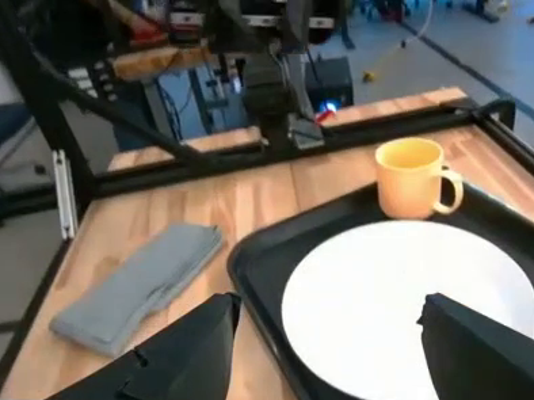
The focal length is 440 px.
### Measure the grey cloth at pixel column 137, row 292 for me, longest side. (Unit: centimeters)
23.4 cm

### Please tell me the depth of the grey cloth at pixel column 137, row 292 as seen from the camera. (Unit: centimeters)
56.9 cm

